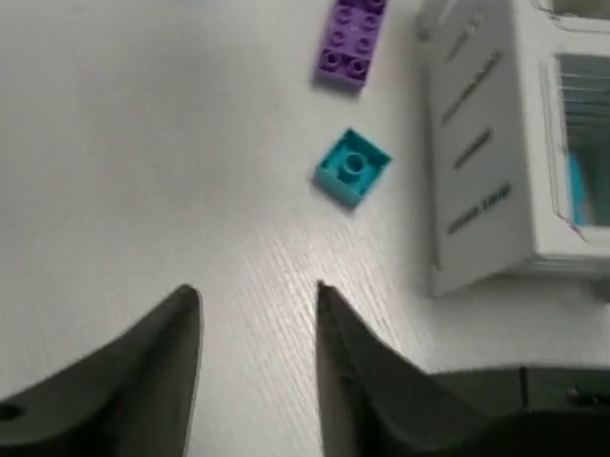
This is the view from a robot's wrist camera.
Is it more than 100 mm in a straight line from the gripper's fingertips to the white container near (x=578, y=26)?
a: Yes
b: No
a: Yes
Please indicate whether the mid-frame purple brick near (x=356, y=15) is to the right or left of the gripper jaws in the image.
a: right
b: left
a: right
If the gripper picked up the mid-frame purple brick near (x=356, y=15), would it bring it closer to the camera or farther from the camera to place it at the white container near (x=578, y=26)?
a: closer
b: farther
a: closer
